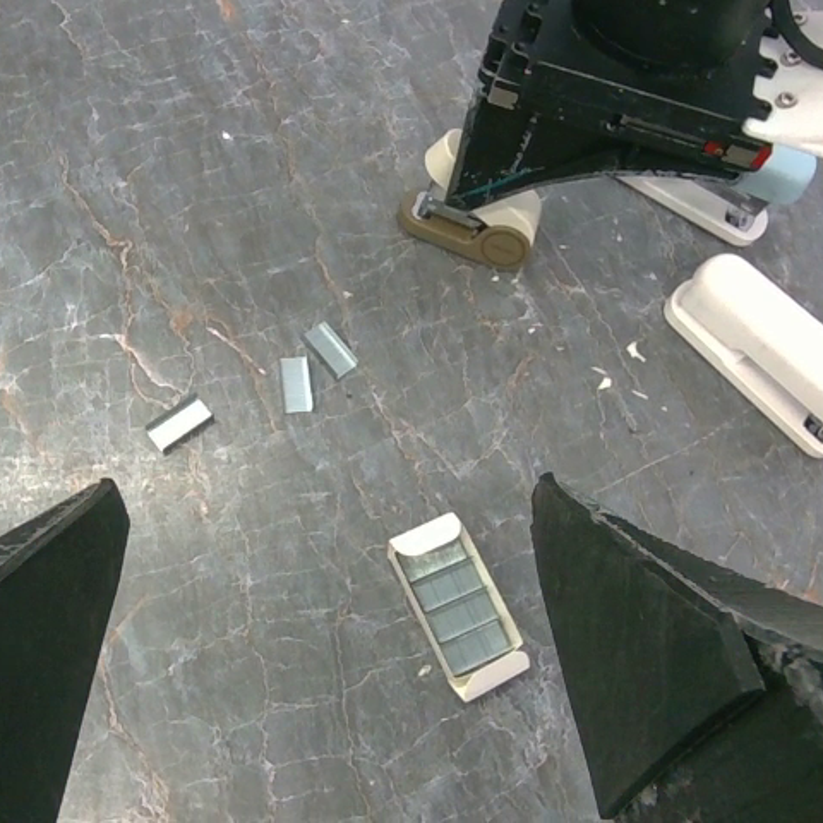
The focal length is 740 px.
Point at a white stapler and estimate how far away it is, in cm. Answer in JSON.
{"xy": [804, 378], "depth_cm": 32.3}
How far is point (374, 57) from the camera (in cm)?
40.3
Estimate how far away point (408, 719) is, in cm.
28.4
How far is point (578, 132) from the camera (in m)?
0.278
